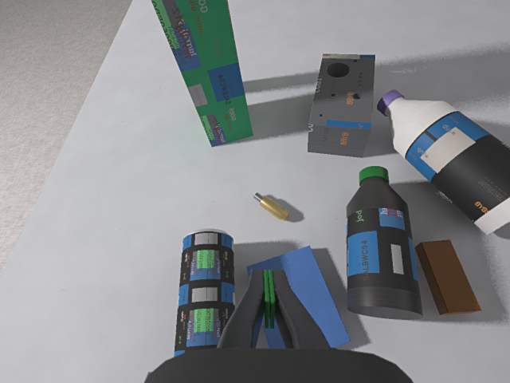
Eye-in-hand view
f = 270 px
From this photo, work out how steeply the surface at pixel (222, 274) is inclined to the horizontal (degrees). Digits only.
49
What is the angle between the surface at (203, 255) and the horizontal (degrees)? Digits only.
7
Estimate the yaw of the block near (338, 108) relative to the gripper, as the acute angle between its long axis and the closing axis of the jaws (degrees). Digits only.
77
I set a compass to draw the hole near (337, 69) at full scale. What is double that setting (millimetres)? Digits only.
31
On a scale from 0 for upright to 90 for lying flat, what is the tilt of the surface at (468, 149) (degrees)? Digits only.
66
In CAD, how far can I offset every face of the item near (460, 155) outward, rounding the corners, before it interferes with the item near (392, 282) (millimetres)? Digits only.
35
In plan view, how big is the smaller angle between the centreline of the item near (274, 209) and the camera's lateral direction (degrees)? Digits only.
42
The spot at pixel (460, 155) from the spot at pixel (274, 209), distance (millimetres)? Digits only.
191
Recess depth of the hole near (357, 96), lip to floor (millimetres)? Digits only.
6
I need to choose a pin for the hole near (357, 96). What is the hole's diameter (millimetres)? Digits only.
11
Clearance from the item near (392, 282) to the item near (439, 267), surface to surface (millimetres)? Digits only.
15
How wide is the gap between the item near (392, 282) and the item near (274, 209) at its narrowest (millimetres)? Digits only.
62
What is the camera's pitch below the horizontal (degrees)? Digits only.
58
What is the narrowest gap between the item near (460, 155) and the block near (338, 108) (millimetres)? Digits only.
8
